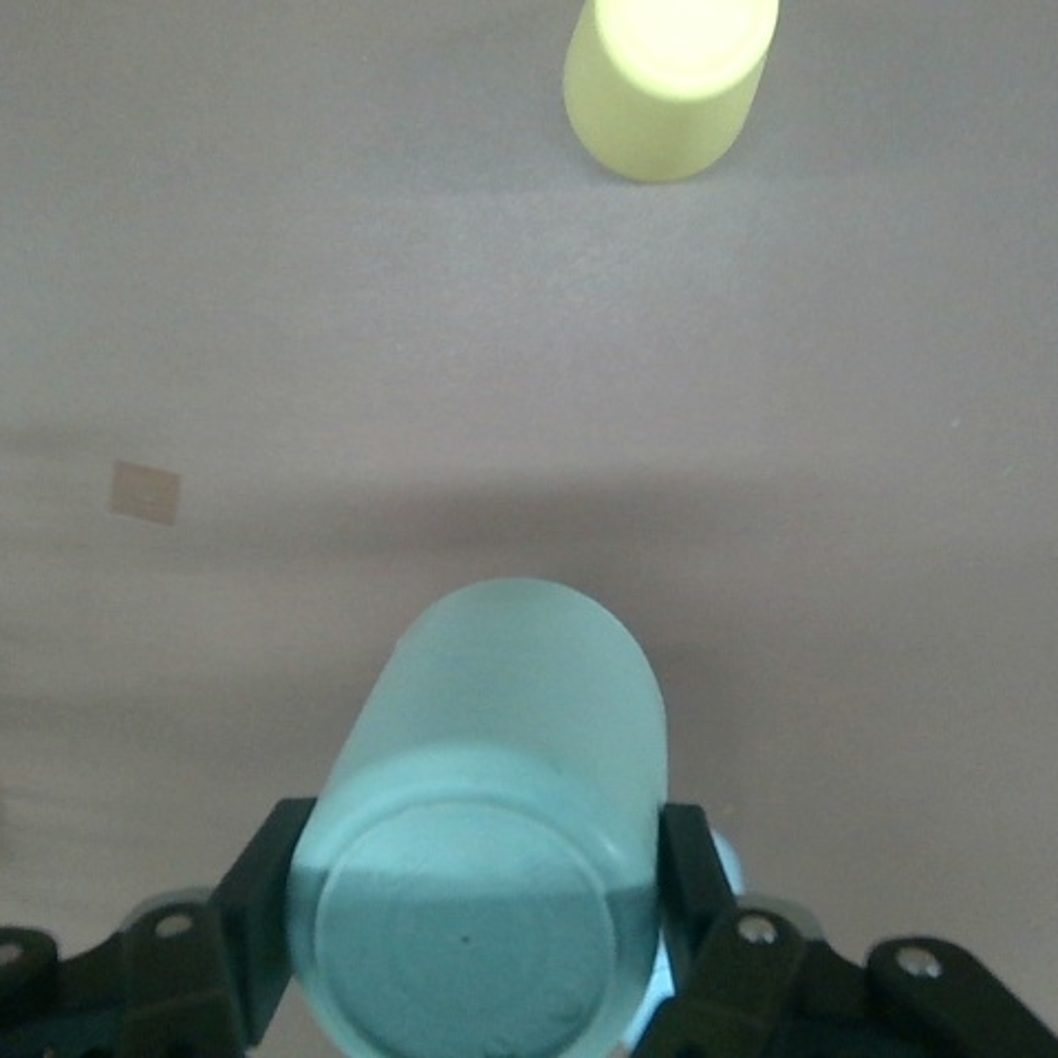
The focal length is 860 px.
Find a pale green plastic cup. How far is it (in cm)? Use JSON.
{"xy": [474, 913], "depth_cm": 12.2}
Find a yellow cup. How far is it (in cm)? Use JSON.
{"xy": [662, 76], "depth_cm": 26.3}
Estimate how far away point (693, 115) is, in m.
0.281
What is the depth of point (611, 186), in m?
0.347
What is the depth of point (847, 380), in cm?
36.2
